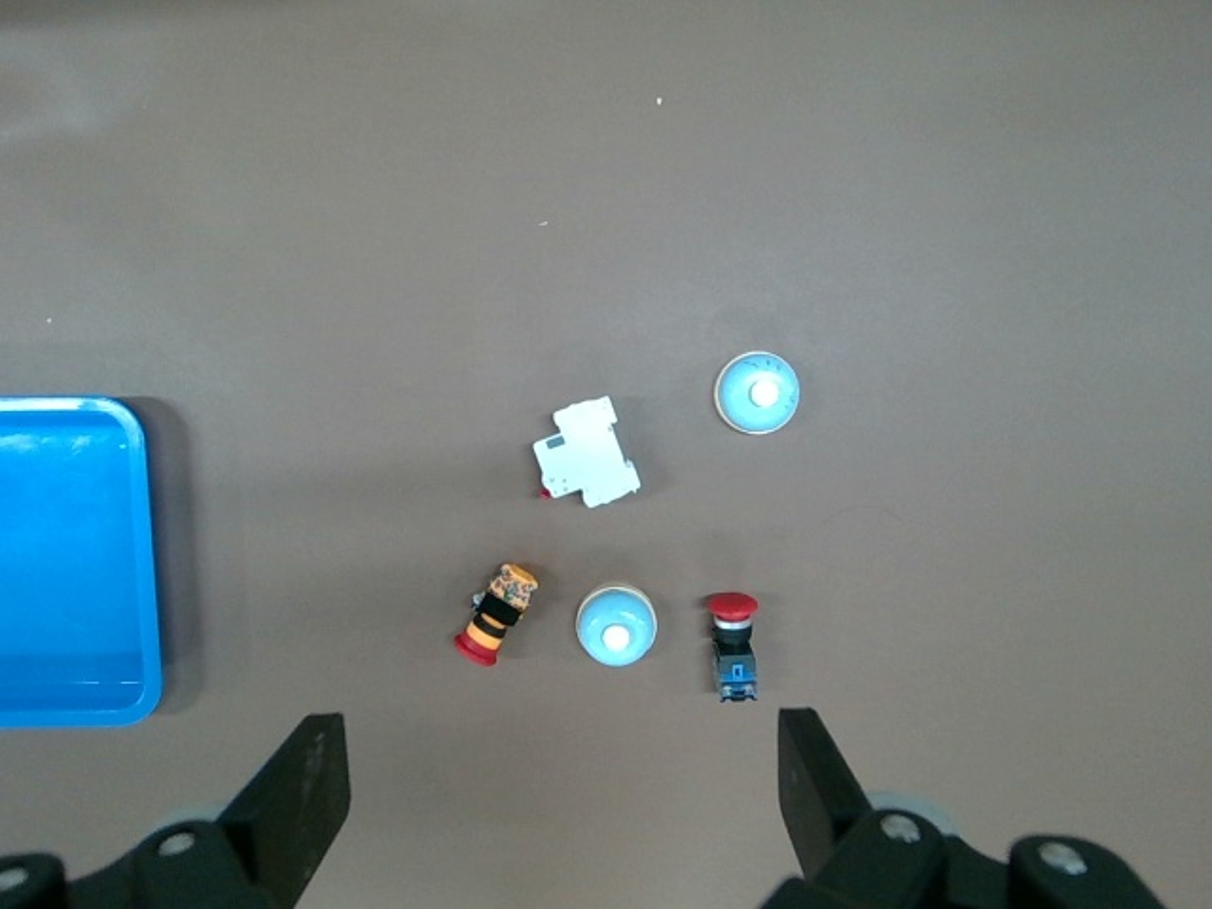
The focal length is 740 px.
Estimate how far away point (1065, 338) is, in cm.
56.7
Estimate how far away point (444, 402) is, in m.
0.582
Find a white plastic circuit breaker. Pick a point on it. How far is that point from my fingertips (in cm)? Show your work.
Where the fingertips would meet: at (562, 724), depth ≈ 16.4 cm
White plastic circuit breaker: at (582, 459), depth ≈ 55.0 cm
Forward = object depth - fingertip depth = 55.0 - 16.4 = 38.6 cm
Right of the fingertips ≈ -1.0 cm
Down from the fingertips ≈ -5.8 cm
Distance = sqrt(forward^2 + right^2 + down^2) = sqrt(38.6^2 + (-1.0)^2 + (-5.8)^2) = 39.0 cm
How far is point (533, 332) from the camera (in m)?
0.576
